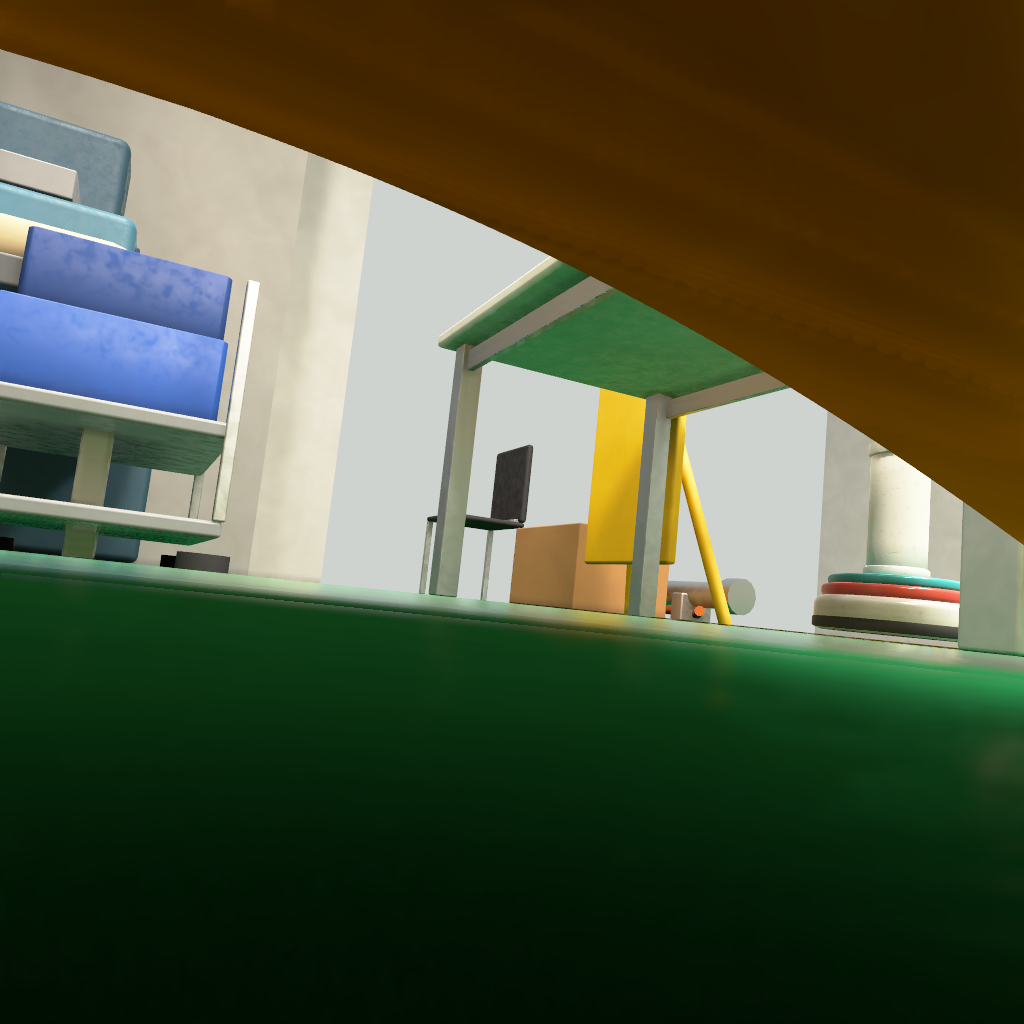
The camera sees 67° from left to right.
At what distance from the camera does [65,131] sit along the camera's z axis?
3.589 metres

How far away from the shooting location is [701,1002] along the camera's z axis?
0.105 metres

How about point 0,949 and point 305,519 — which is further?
point 305,519

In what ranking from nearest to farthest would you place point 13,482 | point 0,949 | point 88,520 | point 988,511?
point 988,511 → point 0,949 → point 88,520 → point 13,482

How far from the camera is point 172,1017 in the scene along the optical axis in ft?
0.289

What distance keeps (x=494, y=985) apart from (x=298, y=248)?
6.462 m

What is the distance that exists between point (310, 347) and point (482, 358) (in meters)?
4.229

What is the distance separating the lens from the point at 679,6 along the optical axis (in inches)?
1.04

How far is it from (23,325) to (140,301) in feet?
0.861

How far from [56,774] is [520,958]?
12.8 centimetres

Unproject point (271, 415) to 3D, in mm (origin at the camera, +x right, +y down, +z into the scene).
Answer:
(-1800, -722, 5831)

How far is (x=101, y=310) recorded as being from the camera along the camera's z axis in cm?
187.8

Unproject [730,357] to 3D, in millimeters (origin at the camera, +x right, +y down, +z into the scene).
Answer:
(593, -419, 2114)

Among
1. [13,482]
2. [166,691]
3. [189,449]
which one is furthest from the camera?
[13,482]

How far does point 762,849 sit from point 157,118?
6.108m

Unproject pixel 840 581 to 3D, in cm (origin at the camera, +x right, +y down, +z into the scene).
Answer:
(86.5, 18.3, 205.1)

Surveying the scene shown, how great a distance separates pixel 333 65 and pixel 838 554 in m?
10.185

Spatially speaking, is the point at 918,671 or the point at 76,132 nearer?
the point at 918,671

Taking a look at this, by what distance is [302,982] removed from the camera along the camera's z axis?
0.099 m

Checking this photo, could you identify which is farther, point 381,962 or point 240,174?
point 240,174

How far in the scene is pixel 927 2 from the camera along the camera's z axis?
0.107ft

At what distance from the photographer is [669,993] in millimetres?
106

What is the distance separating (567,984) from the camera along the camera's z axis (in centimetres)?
10.6
